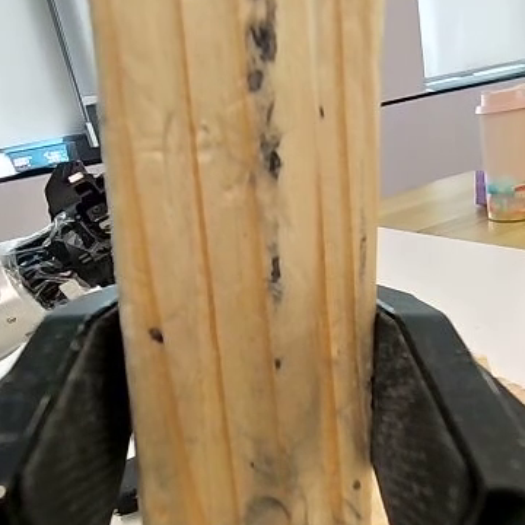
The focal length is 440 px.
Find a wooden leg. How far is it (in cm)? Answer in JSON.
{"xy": [238, 22], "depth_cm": 6.0}
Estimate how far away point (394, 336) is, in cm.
6.8
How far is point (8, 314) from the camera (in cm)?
27.7
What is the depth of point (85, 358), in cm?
6.4
